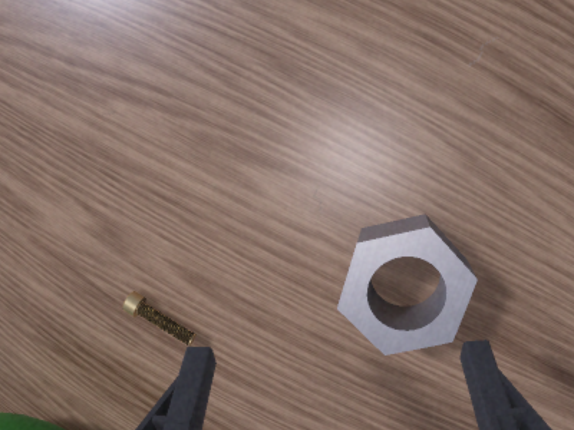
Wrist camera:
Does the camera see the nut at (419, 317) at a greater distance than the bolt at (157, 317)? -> No
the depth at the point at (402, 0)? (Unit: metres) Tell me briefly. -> The point at (402, 0) is at a depth of 0.138 m.
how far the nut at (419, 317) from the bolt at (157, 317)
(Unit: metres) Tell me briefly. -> The real-world distance between the nut at (419, 317) and the bolt at (157, 317) is approximately 0.099 m.
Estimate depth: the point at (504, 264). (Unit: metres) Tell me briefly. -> Seen from the camera, the point at (504, 264) lies at a depth of 0.147 m.
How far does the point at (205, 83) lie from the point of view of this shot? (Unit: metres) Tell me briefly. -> From the viewpoint of this photo, the point at (205, 83) is 0.158 m away.
